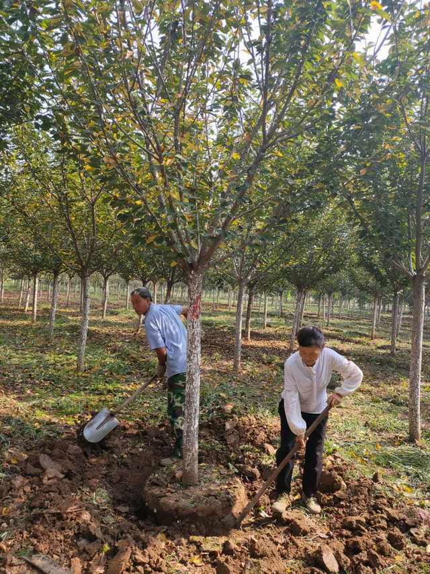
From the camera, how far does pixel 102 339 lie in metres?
12.6

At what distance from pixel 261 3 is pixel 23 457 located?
4963 mm

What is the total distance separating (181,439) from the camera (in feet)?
13.7

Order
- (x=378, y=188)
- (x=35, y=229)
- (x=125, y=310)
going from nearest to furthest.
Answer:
(x=378, y=188) < (x=35, y=229) < (x=125, y=310)

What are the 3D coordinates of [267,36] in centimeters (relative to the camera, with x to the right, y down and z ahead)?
(47, -227, 311)

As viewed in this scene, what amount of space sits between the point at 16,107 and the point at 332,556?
17.0 feet

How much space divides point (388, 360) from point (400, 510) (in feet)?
32.1

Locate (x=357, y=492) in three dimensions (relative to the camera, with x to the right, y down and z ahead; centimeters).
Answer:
(149, 215, 360)

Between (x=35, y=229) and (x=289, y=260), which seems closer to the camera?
(x=35, y=229)

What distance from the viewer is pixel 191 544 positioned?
2.86m

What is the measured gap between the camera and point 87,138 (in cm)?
340

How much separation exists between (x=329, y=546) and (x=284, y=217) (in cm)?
304

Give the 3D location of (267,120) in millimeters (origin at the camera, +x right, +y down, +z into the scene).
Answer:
(644, -2026, 4195)

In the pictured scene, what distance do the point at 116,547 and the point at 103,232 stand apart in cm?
673

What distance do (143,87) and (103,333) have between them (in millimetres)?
12023

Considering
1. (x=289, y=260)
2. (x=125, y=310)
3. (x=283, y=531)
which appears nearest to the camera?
(x=283, y=531)

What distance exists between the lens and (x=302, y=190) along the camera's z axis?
11.8 feet

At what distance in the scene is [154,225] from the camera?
3934 mm

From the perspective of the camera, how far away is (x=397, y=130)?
4633mm

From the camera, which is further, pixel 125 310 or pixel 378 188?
pixel 125 310

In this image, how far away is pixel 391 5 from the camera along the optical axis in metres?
3.48

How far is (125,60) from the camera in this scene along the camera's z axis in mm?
2885

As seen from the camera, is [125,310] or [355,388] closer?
[355,388]
